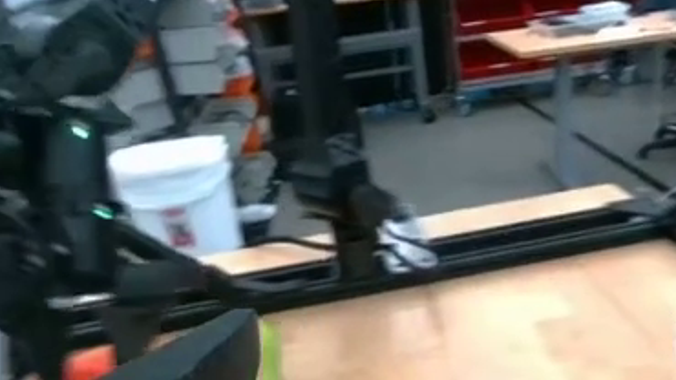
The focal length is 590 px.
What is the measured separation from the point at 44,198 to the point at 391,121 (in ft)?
13.88

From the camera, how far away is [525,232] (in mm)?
694

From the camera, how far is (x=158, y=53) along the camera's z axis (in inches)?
98.53

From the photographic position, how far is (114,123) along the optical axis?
1.503ft

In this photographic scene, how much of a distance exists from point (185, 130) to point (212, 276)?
2106 millimetres

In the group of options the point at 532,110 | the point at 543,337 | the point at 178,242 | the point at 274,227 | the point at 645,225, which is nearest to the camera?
the point at 543,337

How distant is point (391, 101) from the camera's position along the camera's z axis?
4.55 m

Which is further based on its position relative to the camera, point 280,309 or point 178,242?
point 178,242

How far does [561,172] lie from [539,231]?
2423mm

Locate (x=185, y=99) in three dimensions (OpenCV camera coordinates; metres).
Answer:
(-0.643, -0.383, 2.661)

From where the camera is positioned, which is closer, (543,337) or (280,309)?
(543,337)

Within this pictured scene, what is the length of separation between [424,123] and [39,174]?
4.06 metres

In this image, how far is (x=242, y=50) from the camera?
2805 mm

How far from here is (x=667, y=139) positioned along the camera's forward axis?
121.30 inches

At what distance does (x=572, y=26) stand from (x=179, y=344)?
2.83m

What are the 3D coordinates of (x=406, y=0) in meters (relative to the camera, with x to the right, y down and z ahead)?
(0.499, -1.342, 4.265)

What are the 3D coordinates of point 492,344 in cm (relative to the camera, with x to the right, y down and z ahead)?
(14.5, 14.5, 53.3)

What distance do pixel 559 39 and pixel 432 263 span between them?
215.8 centimetres

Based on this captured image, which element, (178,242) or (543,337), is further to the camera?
(178,242)

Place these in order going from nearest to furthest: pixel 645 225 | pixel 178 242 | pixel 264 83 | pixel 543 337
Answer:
pixel 543 337, pixel 645 225, pixel 178 242, pixel 264 83

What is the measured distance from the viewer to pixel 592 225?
0.69 meters

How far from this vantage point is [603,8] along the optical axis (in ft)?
8.56

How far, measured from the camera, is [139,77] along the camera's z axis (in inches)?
100.98
